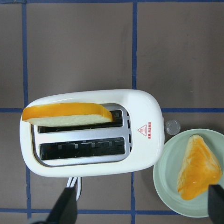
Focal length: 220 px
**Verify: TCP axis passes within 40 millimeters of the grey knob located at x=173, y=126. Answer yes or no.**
no

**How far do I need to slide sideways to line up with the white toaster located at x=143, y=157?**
right: 16 millimeters

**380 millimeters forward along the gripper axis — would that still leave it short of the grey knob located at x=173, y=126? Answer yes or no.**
no

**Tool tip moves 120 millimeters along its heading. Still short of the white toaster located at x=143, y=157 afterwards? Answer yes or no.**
yes

